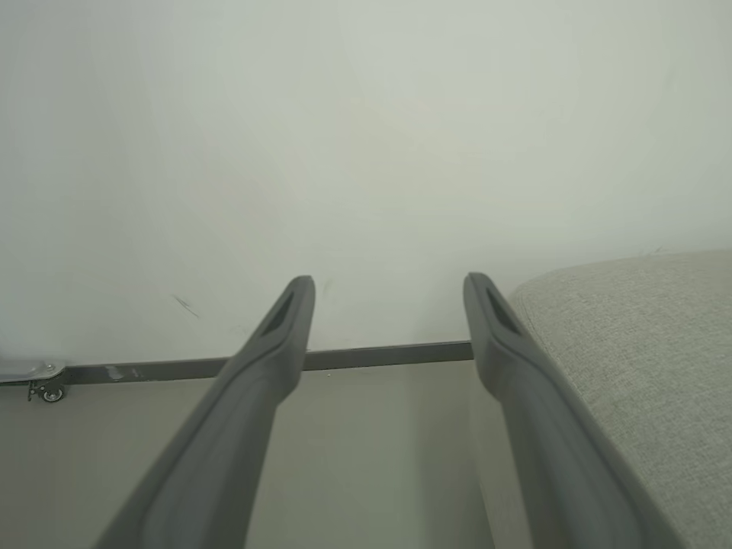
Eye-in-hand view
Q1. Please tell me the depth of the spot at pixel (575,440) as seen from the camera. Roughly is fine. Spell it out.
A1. Six centimetres

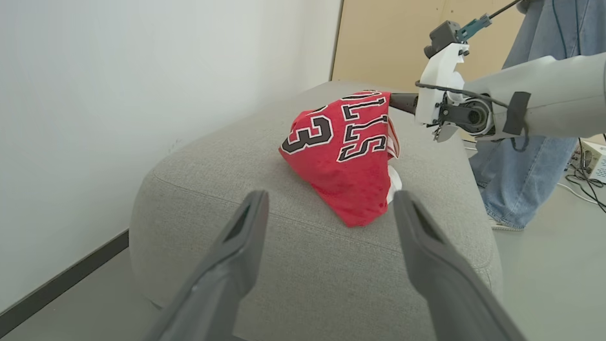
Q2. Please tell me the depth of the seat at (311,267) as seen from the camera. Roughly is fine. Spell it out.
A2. Thirty-nine centimetres

